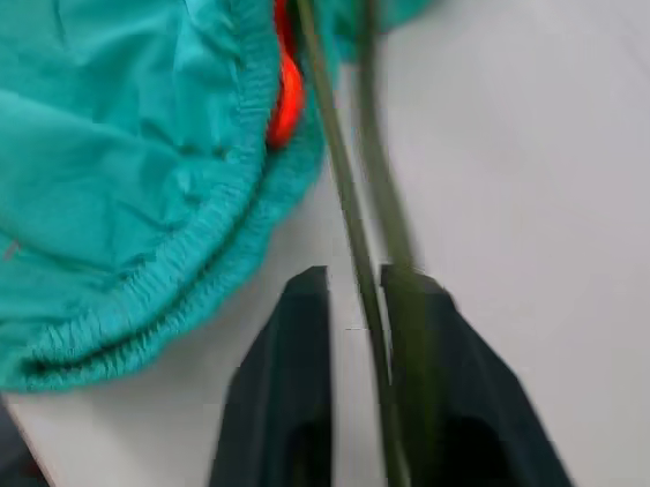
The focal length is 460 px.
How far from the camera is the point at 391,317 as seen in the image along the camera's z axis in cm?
8.1

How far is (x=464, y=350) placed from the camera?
7.2 cm

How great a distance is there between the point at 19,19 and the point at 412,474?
172mm

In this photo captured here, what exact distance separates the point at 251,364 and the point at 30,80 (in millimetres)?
128

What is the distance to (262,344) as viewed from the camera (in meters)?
0.07

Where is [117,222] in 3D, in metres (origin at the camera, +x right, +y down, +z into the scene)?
(-0.059, -0.006, 0.127)

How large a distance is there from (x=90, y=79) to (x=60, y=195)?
0.04 m

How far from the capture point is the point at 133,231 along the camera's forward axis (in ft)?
0.41

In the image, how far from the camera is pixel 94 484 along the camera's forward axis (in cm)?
12.3

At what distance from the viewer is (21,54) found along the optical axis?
0.14 metres

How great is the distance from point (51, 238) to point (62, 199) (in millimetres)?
12

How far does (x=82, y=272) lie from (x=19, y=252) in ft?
0.06

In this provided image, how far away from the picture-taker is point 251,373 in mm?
68

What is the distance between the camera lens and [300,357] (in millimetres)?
69

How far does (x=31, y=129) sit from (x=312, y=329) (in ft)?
0.35

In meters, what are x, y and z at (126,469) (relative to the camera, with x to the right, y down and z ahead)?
(-0.056, 0.063, 0.125)

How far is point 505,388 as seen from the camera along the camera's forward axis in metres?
0.07

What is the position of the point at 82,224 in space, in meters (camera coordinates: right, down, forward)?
(-0.068, -0.005, 0.124)
